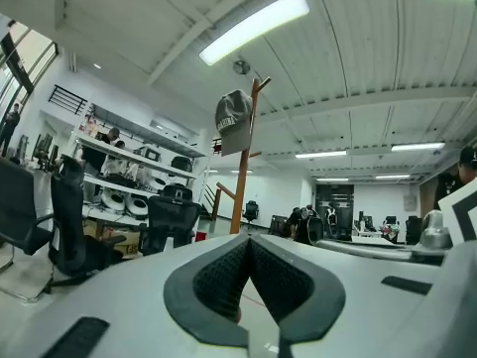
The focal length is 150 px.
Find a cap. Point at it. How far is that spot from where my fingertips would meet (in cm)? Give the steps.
Where the fingertips would meet: at (256, 232), depth: about 11.0 cm
Cap: at (234, 110), depth: about 49.4 cm
Ahead = object depth - fingertip depth = 49.4 - 11.0 = 38.4 cm
Right of the fingertips: about -4.8 cm
Down from the fingertips: about -23.5 cm
Distance = sqrt(ahead^2 + right^2 + down^2) = sqrt(38.4^2 + (-4.8)^2 + (-23.5)^2) = 45.3 cm
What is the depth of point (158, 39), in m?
1.379
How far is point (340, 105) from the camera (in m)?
1.854
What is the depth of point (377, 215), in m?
4.394
